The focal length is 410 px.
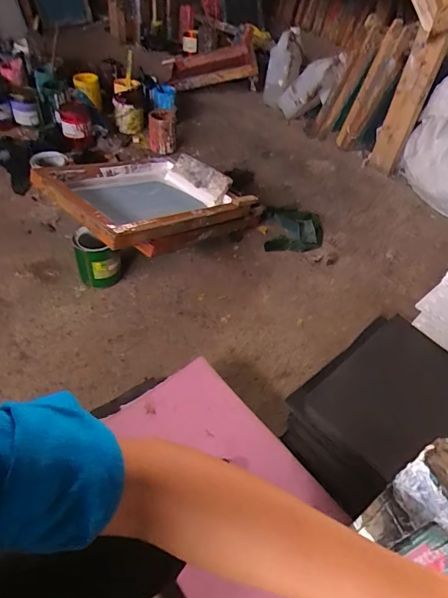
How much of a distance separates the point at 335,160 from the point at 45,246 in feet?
3.791

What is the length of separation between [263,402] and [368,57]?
1337mm

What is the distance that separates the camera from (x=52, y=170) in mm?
1063

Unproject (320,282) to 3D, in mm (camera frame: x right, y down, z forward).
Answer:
(266, -45, 1122)

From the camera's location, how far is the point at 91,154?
1.532m

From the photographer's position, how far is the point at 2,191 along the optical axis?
55.47 inches

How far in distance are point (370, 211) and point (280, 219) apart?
0.325 metres

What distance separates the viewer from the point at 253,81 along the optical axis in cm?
201.8

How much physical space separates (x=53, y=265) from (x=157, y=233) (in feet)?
1.142

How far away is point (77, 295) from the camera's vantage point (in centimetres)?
104.2

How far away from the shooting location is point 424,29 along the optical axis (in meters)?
1.336

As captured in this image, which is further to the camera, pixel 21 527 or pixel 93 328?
pixel 93 328

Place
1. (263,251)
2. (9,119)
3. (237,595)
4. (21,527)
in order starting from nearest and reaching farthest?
1. (21,527)
2. (237,595)
3. (263,251)
4. (9,119)

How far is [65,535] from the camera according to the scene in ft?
0.721

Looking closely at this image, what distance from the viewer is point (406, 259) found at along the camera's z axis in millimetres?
1255

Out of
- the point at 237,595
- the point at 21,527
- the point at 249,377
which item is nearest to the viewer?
the point at 21,527

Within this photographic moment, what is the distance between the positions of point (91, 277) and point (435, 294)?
0.794 meters

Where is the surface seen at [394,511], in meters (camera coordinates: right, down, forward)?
(0.133, 0.165, 0.318)

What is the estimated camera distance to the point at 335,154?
1716 mm

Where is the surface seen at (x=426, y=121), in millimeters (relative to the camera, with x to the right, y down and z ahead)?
(742, -652, 1499)

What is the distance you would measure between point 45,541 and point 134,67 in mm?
1801

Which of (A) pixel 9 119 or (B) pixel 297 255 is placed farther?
(A) pixel 9 119

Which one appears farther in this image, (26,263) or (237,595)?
(26,263)
